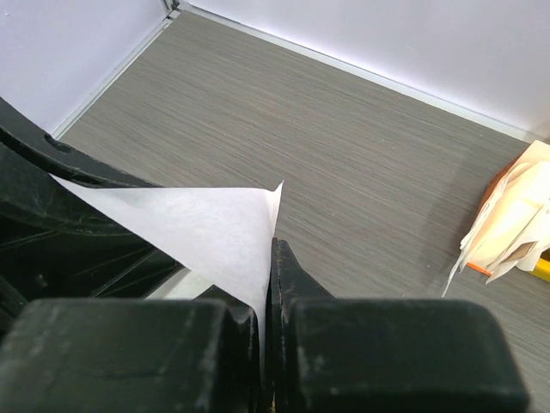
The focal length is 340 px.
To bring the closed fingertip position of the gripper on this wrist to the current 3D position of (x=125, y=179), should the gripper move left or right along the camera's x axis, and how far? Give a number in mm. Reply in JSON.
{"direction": "left", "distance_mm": 55}

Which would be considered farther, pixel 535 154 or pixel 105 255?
pixel 535 154

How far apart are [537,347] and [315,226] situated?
1.059ft

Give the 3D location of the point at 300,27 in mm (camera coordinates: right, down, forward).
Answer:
(46, -343, 644)

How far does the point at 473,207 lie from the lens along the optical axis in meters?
0.502

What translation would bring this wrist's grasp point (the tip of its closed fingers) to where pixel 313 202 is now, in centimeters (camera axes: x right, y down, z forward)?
(6.1, -2.3, 38.2)

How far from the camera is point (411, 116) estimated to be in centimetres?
57.6

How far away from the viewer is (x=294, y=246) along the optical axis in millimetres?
507

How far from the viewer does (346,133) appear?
57.5cm

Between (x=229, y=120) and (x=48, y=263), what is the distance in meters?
0.538

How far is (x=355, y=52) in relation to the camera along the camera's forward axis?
62.3cm

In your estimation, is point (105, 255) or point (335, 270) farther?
point (335, 270)

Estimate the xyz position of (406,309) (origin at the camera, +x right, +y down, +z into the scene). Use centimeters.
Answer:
(1.3, 1.0, 3.4)

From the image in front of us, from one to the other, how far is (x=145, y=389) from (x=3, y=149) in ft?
0.294

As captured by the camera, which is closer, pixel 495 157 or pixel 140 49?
pixel 495 157

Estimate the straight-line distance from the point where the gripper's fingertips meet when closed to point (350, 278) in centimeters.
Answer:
35.8

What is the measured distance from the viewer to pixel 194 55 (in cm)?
68.4

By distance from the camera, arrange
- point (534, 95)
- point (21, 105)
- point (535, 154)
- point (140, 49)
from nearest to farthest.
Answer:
point (535, 154), point (534, 95), point (21, 105), point (140, 49)

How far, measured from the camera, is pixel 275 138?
0.586 m

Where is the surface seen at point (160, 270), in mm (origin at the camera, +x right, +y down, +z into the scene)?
(-49, 27, 142)

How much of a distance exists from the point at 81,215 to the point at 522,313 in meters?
0.531

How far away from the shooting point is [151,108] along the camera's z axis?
2.099 ft

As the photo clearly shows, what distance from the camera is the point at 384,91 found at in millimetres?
602

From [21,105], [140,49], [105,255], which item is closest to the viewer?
[105,255]

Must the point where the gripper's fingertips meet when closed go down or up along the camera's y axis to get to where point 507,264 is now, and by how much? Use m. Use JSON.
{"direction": "down", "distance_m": 0.053}

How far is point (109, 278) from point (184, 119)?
0.542m

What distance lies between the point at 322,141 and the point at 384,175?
0.385 feet
